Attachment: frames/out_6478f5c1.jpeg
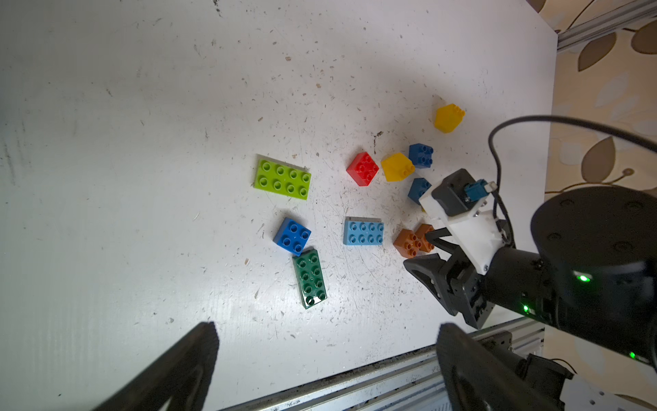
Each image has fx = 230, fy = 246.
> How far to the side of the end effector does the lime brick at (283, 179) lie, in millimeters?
For the lime brick at (283, 179): 51 millimeters to the left.
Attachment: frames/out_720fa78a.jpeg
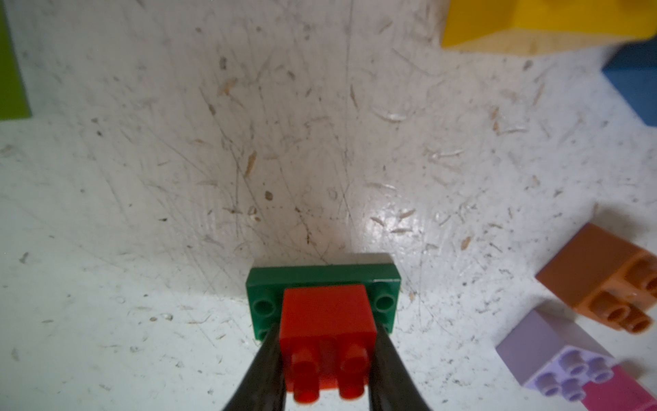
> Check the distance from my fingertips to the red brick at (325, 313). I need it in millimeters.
The fingertips are 24 millimeters from the red brick at (325, 313).
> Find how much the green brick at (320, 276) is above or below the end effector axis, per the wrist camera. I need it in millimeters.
Just 22 millimeters up.
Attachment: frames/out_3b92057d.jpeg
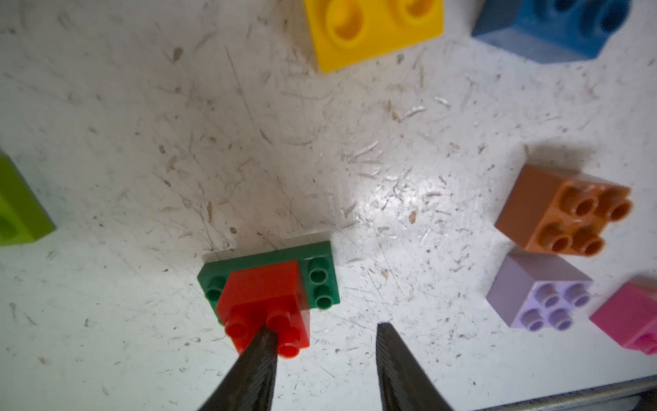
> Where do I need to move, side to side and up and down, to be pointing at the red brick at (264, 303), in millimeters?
Shift 24 millimeters to the left and 17 millimeters up.
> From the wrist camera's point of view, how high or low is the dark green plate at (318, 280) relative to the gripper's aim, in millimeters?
Jog 11 millimeters up.
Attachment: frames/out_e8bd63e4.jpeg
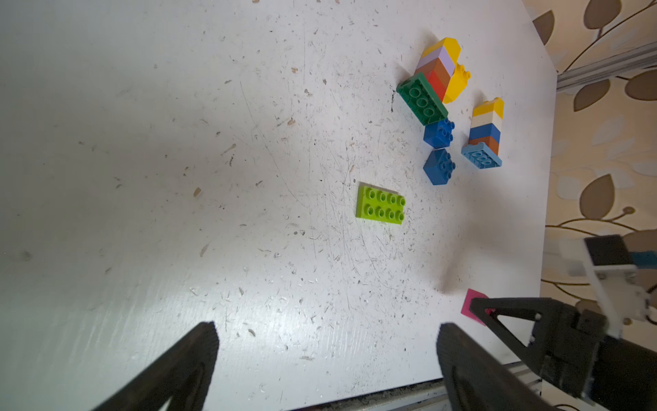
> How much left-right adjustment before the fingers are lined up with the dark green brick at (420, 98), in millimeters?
Roughly 111 millimeters to the right.
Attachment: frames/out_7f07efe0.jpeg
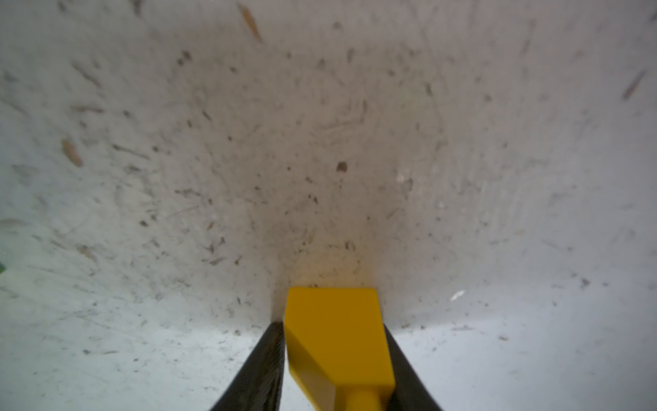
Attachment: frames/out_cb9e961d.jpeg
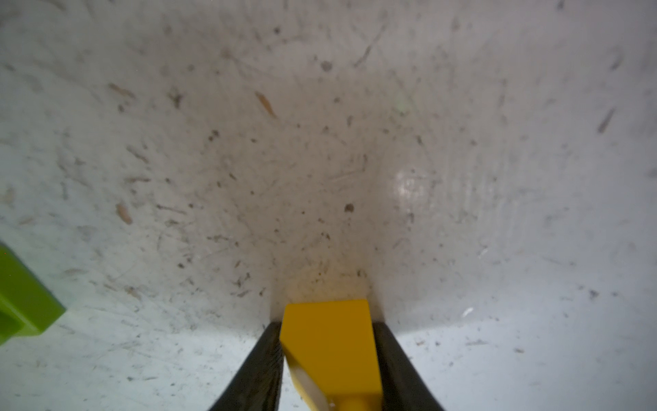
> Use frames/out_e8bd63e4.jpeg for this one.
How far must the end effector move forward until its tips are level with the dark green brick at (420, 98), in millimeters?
235 millimeters or so.
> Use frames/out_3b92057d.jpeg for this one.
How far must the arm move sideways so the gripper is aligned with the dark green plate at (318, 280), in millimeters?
4 millimeters to the left.
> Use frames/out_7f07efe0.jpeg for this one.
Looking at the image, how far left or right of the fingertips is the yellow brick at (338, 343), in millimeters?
3 millimeters to the right or so.
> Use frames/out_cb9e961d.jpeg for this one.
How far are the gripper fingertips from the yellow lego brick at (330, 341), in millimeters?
The yellow lego brick at (330, 341) is 25 millimeters away.
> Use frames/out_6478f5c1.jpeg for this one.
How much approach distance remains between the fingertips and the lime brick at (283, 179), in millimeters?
187 millimeters forward.
